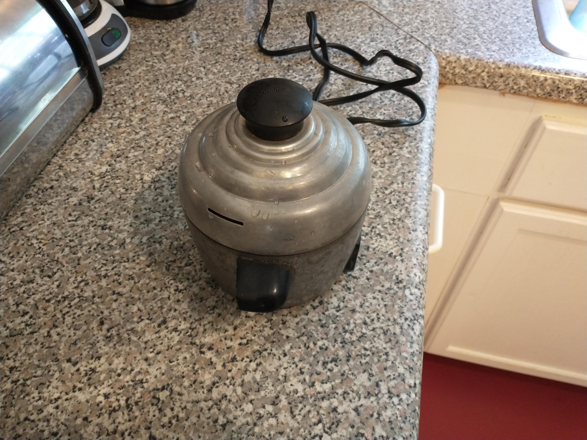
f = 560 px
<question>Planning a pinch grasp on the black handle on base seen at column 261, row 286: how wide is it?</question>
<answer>roughly 4.1 cm</answer>
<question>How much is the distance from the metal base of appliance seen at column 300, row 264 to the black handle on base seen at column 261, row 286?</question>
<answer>roughly 4.0 cm</answer>
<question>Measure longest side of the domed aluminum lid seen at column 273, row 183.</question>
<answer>roughly 15.0 cm</answer>
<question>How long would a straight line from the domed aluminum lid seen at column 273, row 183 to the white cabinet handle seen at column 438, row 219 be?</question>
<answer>roughly 43.9 cm</answer>
